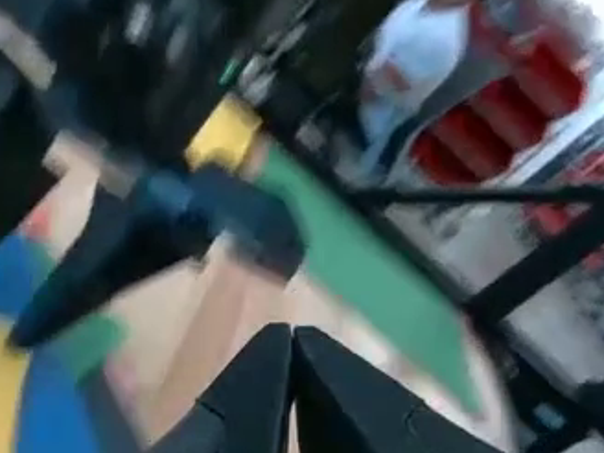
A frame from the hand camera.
Q: Estimate how far from the lens point (247,133) is.
(A) 0.32 m (B) 1.41 m (C) 0.68 m
A: C
Q: What is the depth value of point (398,271)?
(A) 0.72 m (B) 1.56 m (C) 2.29 m (D) 1.06 m
A: A
Q: Does point (544,260) fall at a range of less than 0.49 m from the camera?
(A) No (B) Yes
A: A
